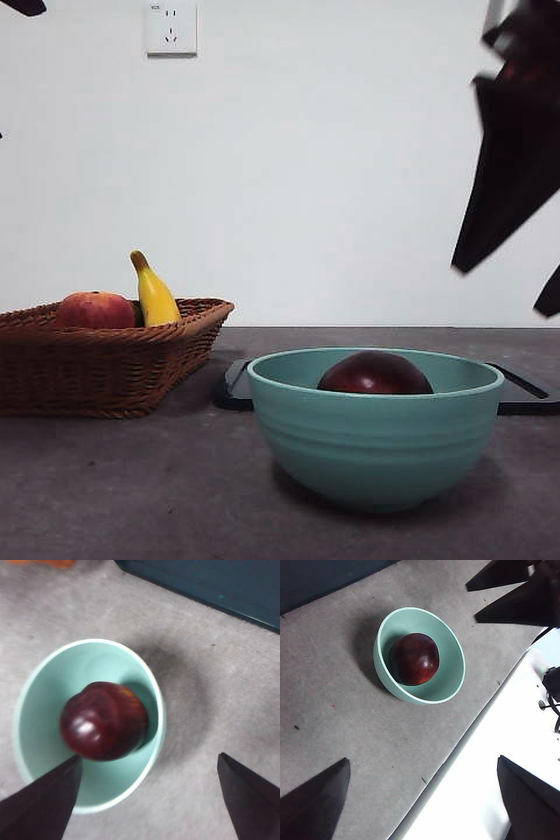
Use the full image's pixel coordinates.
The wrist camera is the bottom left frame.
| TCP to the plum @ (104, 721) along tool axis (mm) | 50 |
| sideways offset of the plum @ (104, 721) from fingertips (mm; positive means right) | -30 |
